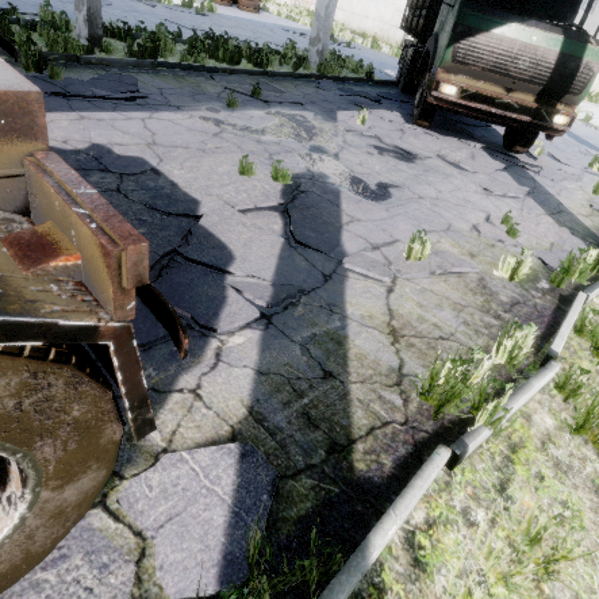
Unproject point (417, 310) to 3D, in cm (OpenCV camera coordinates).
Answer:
(106, 9, 380)

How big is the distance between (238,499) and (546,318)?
3429mm

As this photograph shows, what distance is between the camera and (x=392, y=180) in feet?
21.0

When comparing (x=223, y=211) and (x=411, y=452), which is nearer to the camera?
(x=411, y=452)

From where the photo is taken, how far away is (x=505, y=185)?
7239 millimetres

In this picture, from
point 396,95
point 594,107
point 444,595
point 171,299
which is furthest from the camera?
point 594,107

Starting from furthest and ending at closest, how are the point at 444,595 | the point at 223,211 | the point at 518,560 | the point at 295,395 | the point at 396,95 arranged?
the point at 396,95 > the point at 223,211 > the point at 295,395 > the point at 518,560 > the point at 444,595

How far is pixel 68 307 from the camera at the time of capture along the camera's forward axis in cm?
129

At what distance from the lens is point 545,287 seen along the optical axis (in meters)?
4.61

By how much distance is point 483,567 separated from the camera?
7.13 feet

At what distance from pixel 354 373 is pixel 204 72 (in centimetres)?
908

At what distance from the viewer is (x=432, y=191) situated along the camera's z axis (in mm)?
6379

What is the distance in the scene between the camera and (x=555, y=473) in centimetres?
267

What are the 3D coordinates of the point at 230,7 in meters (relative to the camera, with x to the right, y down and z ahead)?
(-4.17, -17.82, 25.42)

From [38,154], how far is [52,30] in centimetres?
999

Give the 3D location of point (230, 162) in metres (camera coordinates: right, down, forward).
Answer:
(-0.87, -1.78, 5.55)

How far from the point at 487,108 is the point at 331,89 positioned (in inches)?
188

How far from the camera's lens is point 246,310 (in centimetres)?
333

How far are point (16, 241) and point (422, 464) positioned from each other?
89.8 inches

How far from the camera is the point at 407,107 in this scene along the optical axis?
11530 mm

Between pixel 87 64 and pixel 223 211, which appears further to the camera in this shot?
pixel 87 64

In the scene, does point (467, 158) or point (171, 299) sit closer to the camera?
point (171, 299)

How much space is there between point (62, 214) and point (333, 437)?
6.14 ft
